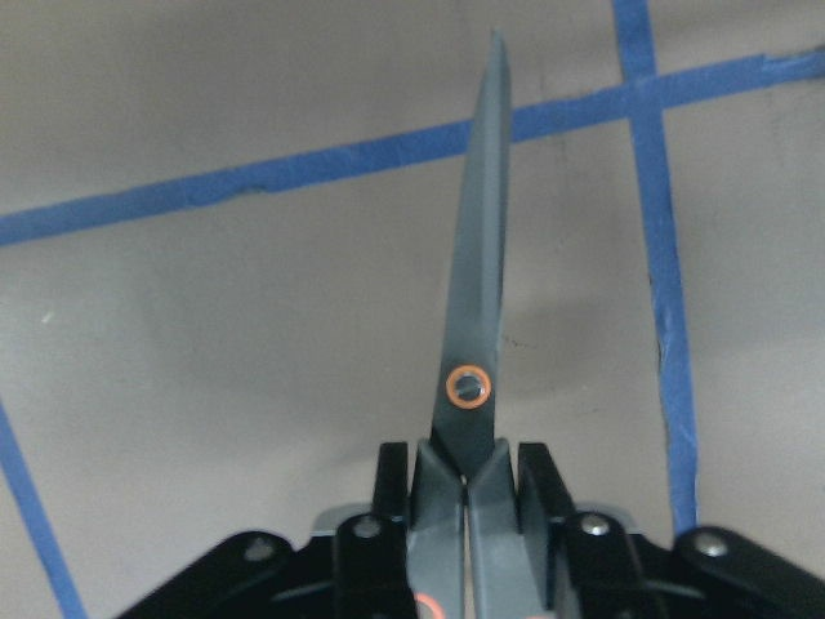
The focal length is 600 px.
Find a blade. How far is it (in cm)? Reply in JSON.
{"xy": [462, 428], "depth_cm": 14.6}
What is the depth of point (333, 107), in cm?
19.2
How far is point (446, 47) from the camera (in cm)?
18.7
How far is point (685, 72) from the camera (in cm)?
18.5
